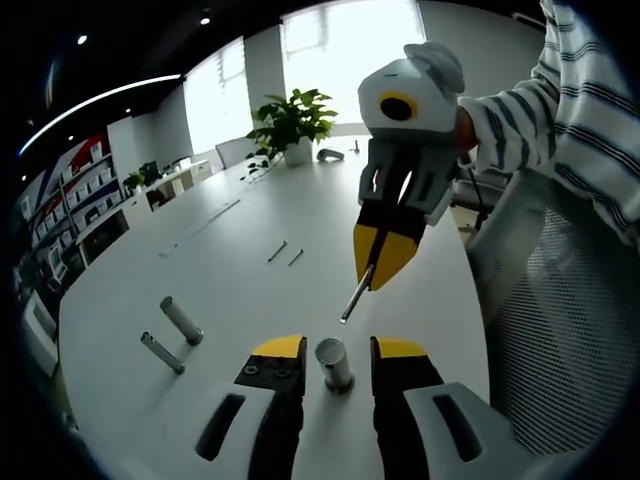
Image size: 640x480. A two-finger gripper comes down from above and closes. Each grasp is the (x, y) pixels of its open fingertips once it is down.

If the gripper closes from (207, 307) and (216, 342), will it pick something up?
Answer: No

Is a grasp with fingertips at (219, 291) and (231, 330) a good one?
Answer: No

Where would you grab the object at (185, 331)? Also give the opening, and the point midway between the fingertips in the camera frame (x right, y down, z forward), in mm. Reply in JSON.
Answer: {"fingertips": [[170, 337], [190, 304]], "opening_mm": 49, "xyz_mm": [-173, 84, 178]}

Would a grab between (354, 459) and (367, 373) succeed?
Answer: No

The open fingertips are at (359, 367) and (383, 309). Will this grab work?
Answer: No

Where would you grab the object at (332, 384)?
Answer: [[307, 374], [361, 361]]

